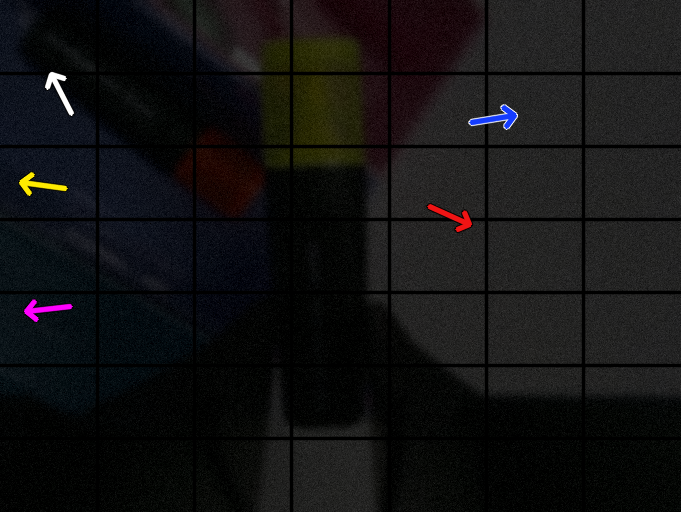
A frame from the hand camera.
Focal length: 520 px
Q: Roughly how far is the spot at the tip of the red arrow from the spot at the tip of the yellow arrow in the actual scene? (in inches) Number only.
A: 8.4
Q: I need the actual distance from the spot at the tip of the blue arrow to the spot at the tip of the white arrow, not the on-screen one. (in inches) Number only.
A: 8.8
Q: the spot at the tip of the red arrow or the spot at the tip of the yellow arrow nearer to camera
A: spot at the tip of the yellow arrow
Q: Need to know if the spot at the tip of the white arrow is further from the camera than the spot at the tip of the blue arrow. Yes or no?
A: No.
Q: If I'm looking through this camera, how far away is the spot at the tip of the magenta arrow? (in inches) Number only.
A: 8.5
